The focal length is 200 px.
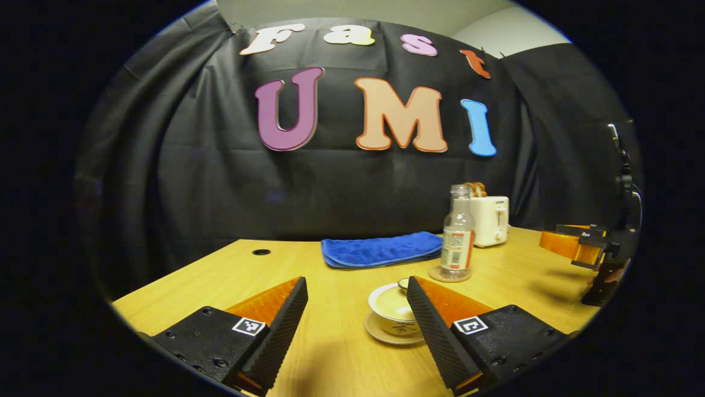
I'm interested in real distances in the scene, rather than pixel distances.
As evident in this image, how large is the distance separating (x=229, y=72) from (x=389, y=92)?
680mm

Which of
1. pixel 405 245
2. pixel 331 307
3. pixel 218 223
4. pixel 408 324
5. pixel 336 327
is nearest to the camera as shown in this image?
pixel 408 324

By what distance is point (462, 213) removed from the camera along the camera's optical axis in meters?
0.30

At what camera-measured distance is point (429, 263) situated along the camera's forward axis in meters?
0.39

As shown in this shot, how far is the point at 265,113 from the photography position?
555 millimetres

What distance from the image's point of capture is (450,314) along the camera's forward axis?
7.8cm

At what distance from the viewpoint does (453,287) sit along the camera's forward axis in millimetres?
265

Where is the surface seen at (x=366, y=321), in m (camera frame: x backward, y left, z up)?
(-0.185, -0.016, -0.165)

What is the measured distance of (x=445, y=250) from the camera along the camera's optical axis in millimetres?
306

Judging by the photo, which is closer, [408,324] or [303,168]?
[408,324]

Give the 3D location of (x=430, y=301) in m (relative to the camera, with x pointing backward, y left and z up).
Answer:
(-0.096, -0.047, -0.072)

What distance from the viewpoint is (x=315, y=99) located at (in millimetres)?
570

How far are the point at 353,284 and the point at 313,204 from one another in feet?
1.19

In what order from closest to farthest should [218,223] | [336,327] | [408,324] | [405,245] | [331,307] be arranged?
[408,324], [336,327], [331,307], [405,245], [218,223]

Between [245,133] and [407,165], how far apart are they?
580 millimetres

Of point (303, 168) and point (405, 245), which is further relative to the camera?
point (303, 168)

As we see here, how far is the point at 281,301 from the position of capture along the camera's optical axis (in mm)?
97

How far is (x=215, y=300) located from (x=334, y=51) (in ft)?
3.12

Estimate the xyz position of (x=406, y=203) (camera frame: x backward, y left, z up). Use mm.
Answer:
(-651, -186, -20)

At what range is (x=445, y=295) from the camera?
3.92 inches

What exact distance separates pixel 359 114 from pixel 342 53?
0.35 meters

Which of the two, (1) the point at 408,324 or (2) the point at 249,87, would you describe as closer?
(1) the point at 408,324

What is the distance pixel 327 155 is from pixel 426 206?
400mm
